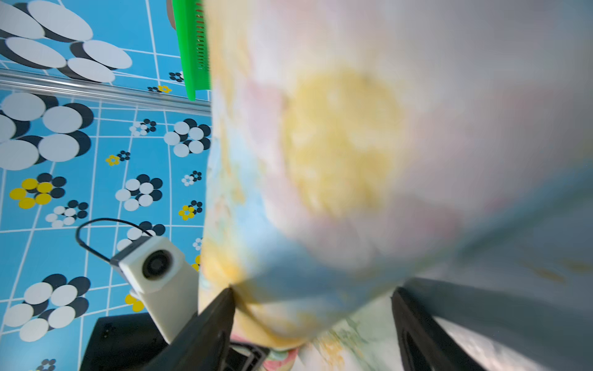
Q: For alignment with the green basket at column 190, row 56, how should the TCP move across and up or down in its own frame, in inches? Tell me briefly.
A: Go 5.5 inches left and 4.0 inches up.
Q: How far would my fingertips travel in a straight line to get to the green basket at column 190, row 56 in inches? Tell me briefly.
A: 10.8 inches away.
